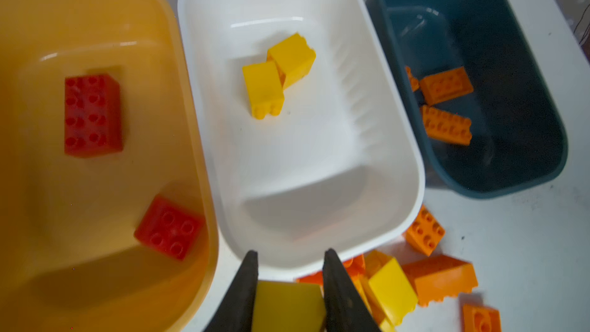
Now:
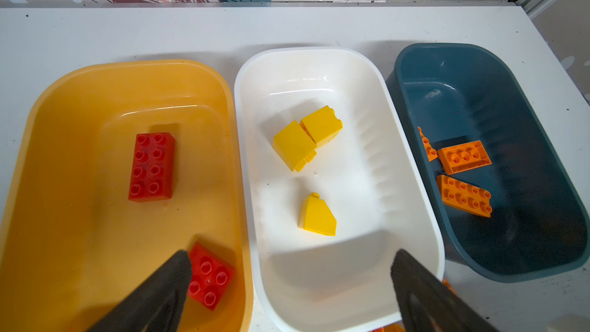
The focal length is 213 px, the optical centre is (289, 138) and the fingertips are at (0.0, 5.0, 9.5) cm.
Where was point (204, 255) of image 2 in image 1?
[165, 206]
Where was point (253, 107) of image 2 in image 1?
[211, 40]
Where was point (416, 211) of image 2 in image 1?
[398, 142]
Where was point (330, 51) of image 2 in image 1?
out of view
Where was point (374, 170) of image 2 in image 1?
[354, 104]
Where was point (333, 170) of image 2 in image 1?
[308, 108]
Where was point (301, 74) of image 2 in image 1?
out of view
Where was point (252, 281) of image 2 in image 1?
[217, 231]
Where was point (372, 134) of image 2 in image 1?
[351, 66]
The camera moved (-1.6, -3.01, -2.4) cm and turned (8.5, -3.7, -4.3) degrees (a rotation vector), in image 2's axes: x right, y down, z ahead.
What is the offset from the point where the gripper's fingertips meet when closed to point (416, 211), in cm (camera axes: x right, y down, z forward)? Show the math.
Match in image 1: (398, 142)
Lens distortion: small, but non-square pixels can throw off triangulation
Estimated depth ≈ 20.2 cm
Right of the camera ≈ 12.1 cm
Down from the camera ≈ 6.5 cm
Offset = (right, down, depth) - fingertips = (12.1, 6.5, 20.2) - (0.0, 5.0, 9.5) = (12.1, 1.5, 10.7) cm
Would closing now pinch that exact spot? no
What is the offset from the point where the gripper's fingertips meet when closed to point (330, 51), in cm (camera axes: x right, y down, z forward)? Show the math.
Match in image 1: out of view, so can't triangulate
Estimated depth ≈ 24.4 cm
Right of the camera ≈ 4.7 cm
Down from the camera ≈ -9.4 cm
Offset = (right, down, depth) - fingertips = (4.7, -9.4, 24.4) - (0.0, 5.0, 9.5) = (4.7, -14.4, 14.9) cm
Would closing now pinch that exact spot? no
